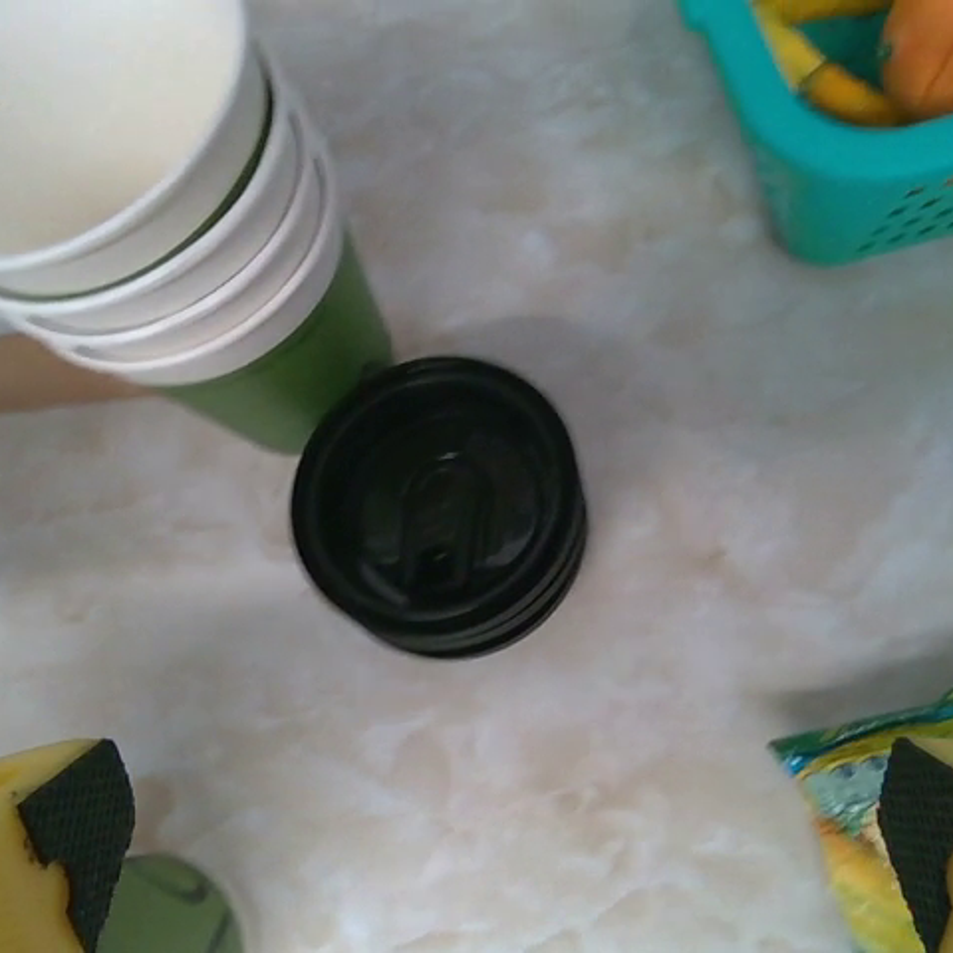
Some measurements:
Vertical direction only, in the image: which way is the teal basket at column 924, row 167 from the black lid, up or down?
up

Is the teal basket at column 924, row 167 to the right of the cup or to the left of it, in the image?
right

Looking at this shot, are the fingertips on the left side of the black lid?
no

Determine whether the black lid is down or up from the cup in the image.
down

